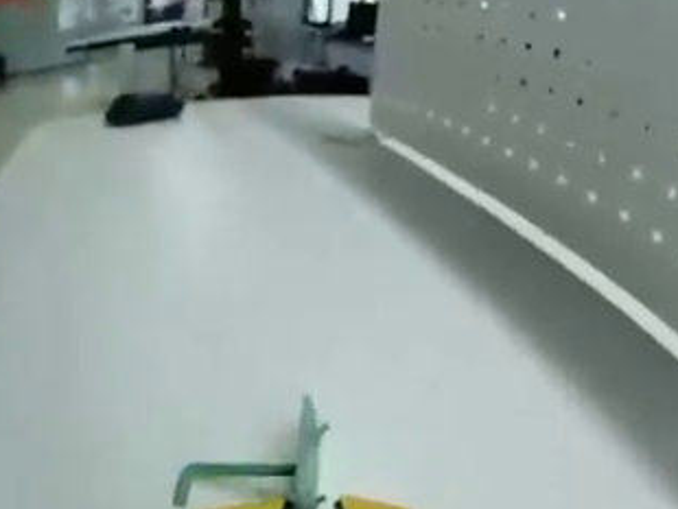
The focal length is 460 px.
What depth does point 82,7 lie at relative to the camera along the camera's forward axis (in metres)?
4.306

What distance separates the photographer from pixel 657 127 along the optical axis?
0.642 ft

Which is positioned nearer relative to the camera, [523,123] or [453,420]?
[453,420]

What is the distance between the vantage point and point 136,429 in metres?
0.139

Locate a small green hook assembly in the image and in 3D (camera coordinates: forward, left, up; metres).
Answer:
(300, 468), at (0.129, 0.011, -0.065)

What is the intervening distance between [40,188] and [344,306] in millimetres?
279

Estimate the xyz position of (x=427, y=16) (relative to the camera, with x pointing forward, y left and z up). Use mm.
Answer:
(363, -79, 209)

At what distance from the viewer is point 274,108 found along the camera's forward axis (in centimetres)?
60.0

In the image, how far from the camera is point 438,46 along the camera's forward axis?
0.358 metres

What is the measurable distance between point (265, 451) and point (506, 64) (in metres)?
0.288

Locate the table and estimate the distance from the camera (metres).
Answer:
(106,354), 0.169 metres

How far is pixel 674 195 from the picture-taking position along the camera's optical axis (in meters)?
0.194

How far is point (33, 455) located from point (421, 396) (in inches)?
5.59

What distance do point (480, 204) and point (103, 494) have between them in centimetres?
31.4

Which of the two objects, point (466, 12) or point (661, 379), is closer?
point (661, 379)

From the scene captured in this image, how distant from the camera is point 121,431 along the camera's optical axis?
137mm

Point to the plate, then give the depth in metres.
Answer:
(674,114), 0.184 metres

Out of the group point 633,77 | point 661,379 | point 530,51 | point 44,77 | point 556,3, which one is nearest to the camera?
point 661,379

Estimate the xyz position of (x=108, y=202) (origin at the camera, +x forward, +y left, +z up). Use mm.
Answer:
(303, 165, 40)

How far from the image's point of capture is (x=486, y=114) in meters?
0.323
